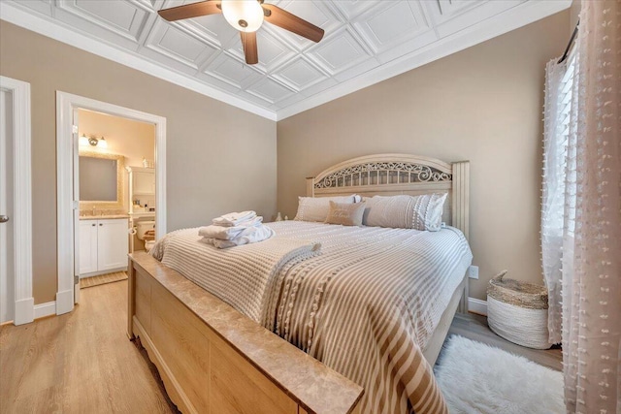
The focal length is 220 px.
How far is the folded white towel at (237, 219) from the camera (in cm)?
147.7
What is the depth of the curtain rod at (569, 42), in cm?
153.4
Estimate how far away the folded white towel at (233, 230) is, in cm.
135.1
